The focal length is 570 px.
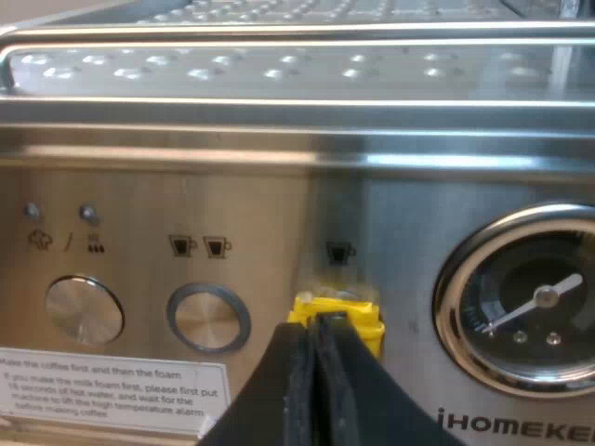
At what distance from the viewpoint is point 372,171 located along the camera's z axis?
112mm

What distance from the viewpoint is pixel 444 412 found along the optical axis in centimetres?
13.5

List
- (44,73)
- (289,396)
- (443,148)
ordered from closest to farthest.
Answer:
(289,396) < (443,148) < (44,73)

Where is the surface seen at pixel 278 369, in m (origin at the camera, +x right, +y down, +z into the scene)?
(-0.004, 0.022, 0.093)

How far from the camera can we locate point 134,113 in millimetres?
115

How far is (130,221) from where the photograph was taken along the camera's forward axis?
0.124 meters

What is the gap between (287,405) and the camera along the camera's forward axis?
0.263ft

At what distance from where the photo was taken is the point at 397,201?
4.48 inches

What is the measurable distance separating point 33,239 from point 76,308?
1.9 centimetres

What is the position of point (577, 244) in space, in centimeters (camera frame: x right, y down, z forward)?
(5.4, 0.2, 11.4)

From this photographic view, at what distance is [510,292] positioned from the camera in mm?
122

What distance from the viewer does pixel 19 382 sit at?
15.0cm

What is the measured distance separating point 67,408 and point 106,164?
0.239 ft

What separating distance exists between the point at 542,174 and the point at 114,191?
87 mm

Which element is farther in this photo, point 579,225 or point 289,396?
point 579,225

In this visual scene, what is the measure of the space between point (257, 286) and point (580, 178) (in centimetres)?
6.9

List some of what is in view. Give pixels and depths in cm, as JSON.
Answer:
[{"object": "button", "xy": [209, 318], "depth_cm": 13.2}, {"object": "gauge", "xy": [530, 297], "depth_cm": 12.2}]

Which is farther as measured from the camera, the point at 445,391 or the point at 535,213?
the point at 445,391
